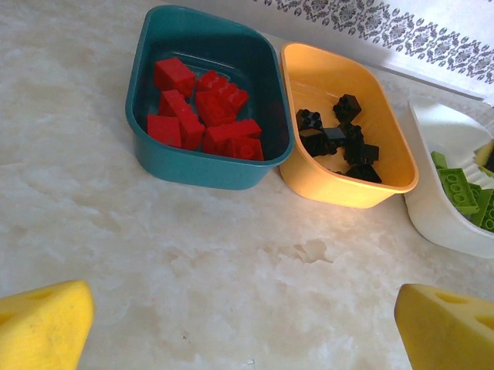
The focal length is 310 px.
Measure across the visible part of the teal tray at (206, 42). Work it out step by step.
Real span ≈ 16.4 cm
Opposite edges: (129, 85), (289, 115)
Apparent span = √((289 - 129)² + (115 - 85)²) = 163 px
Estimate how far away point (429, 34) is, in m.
0.605
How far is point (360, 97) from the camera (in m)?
0.459
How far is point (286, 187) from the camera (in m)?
0.360
